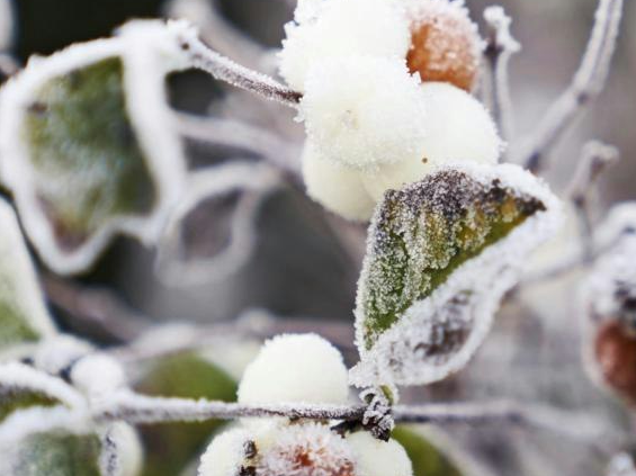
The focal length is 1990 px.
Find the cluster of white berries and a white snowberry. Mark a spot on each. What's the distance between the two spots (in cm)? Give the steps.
Cluster of white berries: pixel (384, 91), depth ≈ 17.4 cm
White snowberry: pixel (364, 110), depth ≈ 17.3 cm
Gap in the image plane ≈ 0.2 cm
Depth gap = 17.4 - 17.3 = 0.1 cm
Straight-line distance = sqrt(gap in the image plane^2 + depth gap^2) = sqrt(0.2^2 + 0.1^2) = 0.2 cm
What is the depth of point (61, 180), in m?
0.193
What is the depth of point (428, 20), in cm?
18.6
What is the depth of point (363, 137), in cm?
17.4
